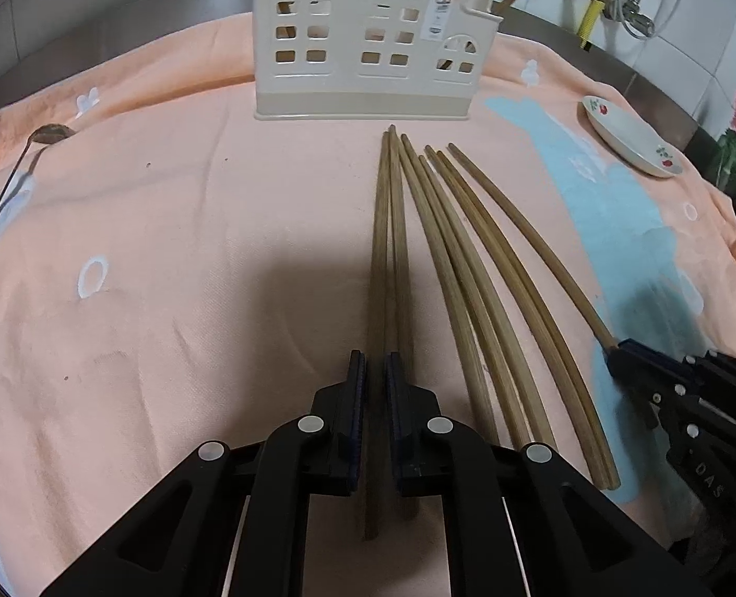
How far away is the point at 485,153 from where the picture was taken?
0.746 ft

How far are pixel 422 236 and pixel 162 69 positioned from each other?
29.9 centimetres

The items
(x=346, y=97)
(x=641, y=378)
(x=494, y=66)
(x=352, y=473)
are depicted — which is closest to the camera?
(x=352, y=473)

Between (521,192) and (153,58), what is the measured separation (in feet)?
1.193

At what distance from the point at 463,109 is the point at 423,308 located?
0.687 feet

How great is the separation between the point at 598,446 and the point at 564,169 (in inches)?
9.49

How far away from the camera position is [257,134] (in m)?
0.201

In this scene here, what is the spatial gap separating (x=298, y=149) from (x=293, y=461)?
0.192 meters

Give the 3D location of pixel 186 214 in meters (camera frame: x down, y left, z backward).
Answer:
(-0.046, 0.102, -0.156)

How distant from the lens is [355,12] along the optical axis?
0.150 metres

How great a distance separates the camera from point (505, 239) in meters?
0.174

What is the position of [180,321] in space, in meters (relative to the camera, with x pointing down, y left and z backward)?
(0.011, 0.084, -0.126)

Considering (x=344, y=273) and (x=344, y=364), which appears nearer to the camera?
(x=344, y=364)

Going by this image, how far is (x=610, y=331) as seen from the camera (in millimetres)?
154

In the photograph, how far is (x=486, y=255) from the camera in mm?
170

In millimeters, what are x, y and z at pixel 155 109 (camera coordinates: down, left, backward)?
(-172, 200, -211)

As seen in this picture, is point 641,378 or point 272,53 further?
point 272,53

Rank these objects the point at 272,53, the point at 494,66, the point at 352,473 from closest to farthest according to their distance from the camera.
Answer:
the point at 352,473
the point at 272,53
the point at 494,66

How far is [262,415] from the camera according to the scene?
113mm

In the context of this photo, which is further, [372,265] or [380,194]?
[380,194]

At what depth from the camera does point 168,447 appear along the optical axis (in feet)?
0.324

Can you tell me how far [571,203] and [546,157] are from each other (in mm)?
66

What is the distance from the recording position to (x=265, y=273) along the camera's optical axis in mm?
144
